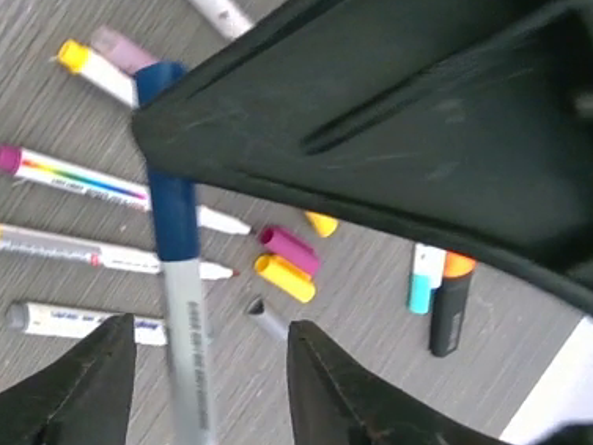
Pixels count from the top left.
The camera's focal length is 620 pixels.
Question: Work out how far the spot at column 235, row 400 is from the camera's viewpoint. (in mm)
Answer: 357 mm

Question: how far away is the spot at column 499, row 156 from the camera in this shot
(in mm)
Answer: 110 mm

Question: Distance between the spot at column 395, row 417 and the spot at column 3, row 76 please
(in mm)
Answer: 197 mm

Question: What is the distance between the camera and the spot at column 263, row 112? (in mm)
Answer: 118 mm

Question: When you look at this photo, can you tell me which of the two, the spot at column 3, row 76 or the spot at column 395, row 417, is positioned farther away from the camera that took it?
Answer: the spot at column 3, row 76

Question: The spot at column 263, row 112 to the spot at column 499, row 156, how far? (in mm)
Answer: 42 mm

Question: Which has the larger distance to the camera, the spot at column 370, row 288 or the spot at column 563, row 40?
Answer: the spot at column 370, row 288

